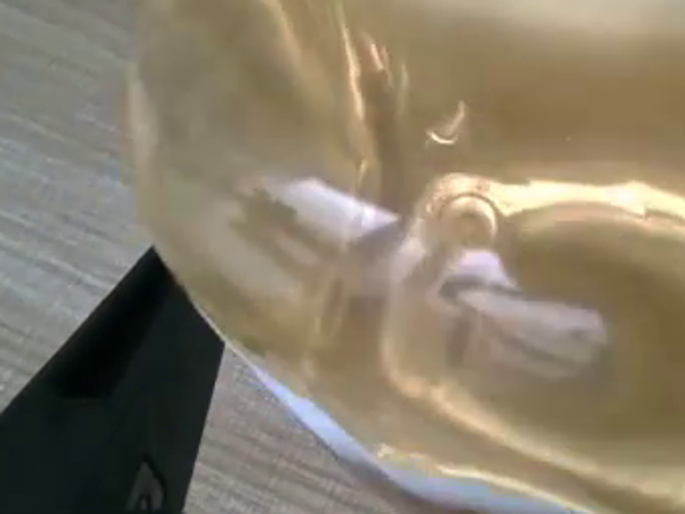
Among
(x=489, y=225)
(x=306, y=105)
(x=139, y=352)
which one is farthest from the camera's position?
(x=306, y=105)

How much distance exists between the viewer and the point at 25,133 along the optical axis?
22.3cm

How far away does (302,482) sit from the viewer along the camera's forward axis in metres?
0.168

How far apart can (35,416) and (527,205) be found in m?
0.122

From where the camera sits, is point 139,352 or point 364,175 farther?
point 364,175

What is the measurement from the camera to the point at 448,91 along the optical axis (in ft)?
0.649

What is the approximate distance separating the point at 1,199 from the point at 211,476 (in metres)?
0.108

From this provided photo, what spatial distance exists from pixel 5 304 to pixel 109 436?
140 mm

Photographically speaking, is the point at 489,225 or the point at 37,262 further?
the point at 37,262

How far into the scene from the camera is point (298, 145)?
19.4cm

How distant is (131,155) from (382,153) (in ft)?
0.258

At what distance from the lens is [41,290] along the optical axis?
0.200 meters

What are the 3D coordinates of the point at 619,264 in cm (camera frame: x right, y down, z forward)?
(6.6, 0.2, 14.9)

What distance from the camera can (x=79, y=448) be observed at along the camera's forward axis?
0.248 feet

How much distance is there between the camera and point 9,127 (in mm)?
224

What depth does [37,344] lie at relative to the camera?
0.193 metres

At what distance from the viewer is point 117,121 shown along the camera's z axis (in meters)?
0.218

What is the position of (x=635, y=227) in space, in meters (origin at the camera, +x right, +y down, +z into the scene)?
(0.072, -0.007, 0.153)

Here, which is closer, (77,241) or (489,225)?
(489,225)

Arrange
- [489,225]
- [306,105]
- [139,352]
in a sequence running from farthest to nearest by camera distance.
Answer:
[306,105] → [489,225] → [139,352]

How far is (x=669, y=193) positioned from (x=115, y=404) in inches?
5.66

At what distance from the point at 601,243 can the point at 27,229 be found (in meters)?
0.163

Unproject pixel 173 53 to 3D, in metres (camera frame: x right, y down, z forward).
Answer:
(-0.053, -0.066, 0.219)
